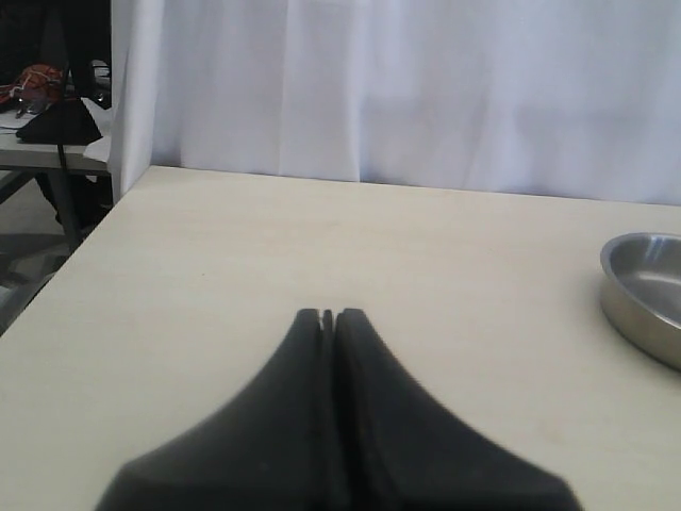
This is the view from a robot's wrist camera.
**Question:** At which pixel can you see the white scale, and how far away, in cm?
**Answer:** I can't tell, because I don't see any white scale.

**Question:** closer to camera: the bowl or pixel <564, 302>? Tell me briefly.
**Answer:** The bowl.

